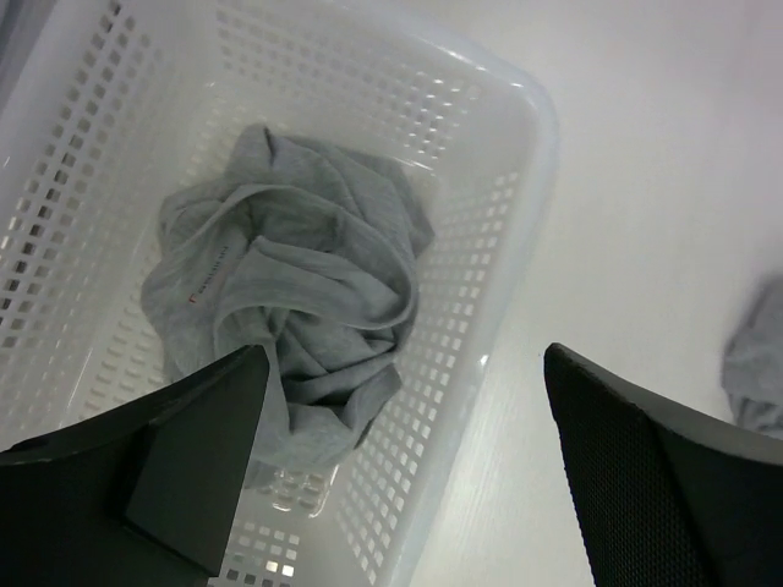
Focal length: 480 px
Looking down the gripper's axis, the fingertips are behind the white basket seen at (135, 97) by 19.5 centimeters.
Looking down the gripper's axis, the fingertips are behind the grey garment seen at (291, 251) by 10.2 centimeters.
The grey garment seen at (291, 251) lies to the gripper's left.
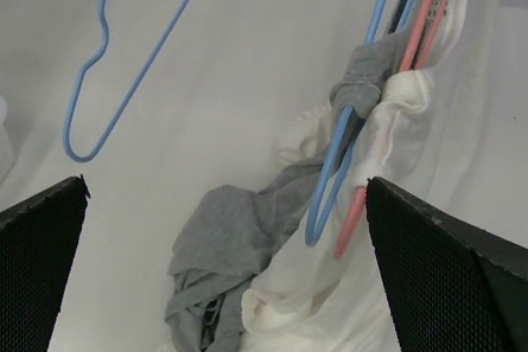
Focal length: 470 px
Looking down the gripper's axis, the fingertips are behind the grey cloth seen at (237, 228) by 14.7 centimeters.
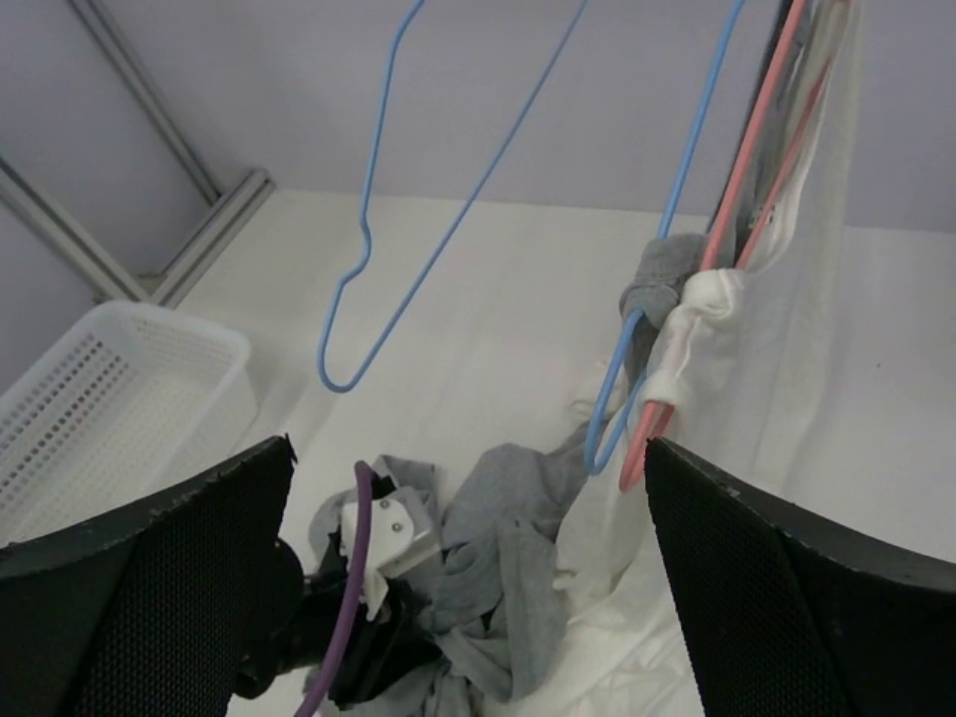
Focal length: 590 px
Looking down the gripper's axis, the fingertips are behind the grey cloth seen at (496, 619) by 5.6 centimeters.
